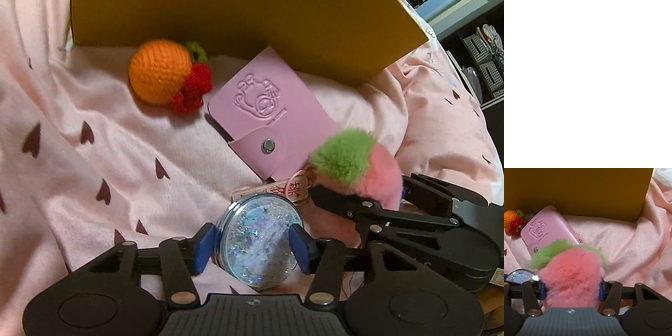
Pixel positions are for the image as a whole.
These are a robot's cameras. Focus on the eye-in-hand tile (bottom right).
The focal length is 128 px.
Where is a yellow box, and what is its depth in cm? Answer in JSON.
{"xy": [565, 185], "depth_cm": 17.2}
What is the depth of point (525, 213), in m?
0.241
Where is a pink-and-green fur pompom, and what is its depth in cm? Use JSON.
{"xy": [572, 275], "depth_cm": 10.7}
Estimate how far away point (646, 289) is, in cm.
7.8
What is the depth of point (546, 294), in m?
0.105
